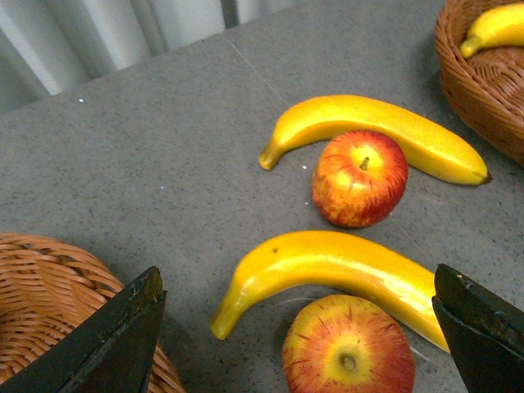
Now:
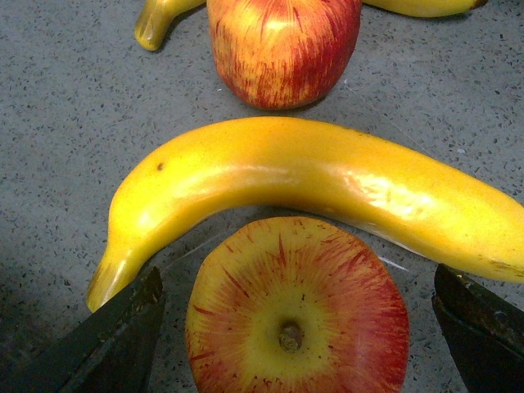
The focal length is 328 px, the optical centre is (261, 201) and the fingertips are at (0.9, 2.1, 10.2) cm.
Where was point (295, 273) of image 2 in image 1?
[356, 327]
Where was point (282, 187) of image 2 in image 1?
[346, 278]
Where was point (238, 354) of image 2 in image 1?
[321, 364]
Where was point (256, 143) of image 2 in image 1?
[335, 249]
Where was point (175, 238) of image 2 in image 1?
[271, 295]
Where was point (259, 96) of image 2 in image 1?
[337, 218]
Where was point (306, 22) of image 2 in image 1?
[375, 188]
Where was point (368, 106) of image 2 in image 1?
[404, 233]
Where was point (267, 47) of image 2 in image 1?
[350, 196]
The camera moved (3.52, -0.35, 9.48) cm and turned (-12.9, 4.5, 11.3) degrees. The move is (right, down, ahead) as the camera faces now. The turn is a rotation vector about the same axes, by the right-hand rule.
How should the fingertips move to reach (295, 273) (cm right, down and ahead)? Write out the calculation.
In image 1: (356, 327)
Lens distortion: small
Corrected for the turn = (356, 327) rotated by (12.9, -4.5, -11.3) degrees = (339, 230)
Shift in x = 339 - 295 = 44 px
Pixels from centre = 339 - 261 = 78 px
Depth = (focal length × move right - pixels from centre × move ahead) / shift = (328 × 3.52 - 78 × 9.48) / 44 = (1154.56 - 739.44) / 44 = 415.12 / 44 = 9.4 cm
Right of the camera = (x - centre x) × depth / focal length = (295 - 261) × 9.4 / 328 = 1.0 cm
Down from the camera = (y - centre y) × depth / focal length = (273 - 201) × 9.4 / 328 = 2.1 cm
From the fingertips = (right, down, depth) - fingertips = (1.0, 2.1, 9.4) - (0.9, 2.1, 10.2) = (0.1, 0.0, -0.8) cm
Between the fingers? yes
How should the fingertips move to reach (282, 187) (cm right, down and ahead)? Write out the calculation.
In image 1: (346, 278)
Lens distortion: small
Corrected for the turn = (346, 278) rotated by (12.9, -4.5, -11.3) degrees = (323, 188)
Shift in x = 323 - 282 = 41 px
Pixels from centre = 323 - 261 = 62 px
Depth = (focal length × move right - pixels from centre × move ahead) / shift = (328 × 3.52 - 62 × 9.48) / 41 = (1154.56 - 587.76) / 41 = 566.8 / 41 = 13.8 cm
Right of the camera = (x - centre x) × depth / focal length = (282 - 261) × 13.8 / 328 = 0.9 cm
Down from the camera = (y - centre y) × depth / focal length = (187 - 201) × 13.8 / 328 = -0.6 cm
From the fingertips = (right, down, depth) - fingertips = (0.9, -0.6, 13.8) - (0.9, 2.1, 10.2) = (0.0, -2.7, 3.6) cm
Between the fingers? no
